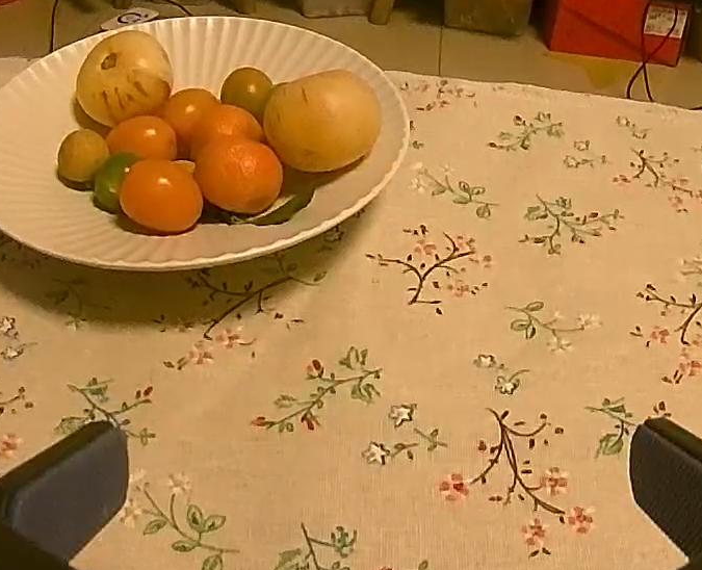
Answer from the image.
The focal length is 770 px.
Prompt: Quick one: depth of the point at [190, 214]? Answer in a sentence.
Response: The depth is 32.3 cm.

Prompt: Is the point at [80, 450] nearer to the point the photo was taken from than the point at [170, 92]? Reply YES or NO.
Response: YES

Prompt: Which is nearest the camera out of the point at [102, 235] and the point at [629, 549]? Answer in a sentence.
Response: The point at [629, 549] is nearer the lens.

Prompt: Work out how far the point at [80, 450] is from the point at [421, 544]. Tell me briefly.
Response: Around 15.8 cm, point to point.

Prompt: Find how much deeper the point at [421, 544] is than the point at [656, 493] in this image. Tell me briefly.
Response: Around 12.4 cm, I think.

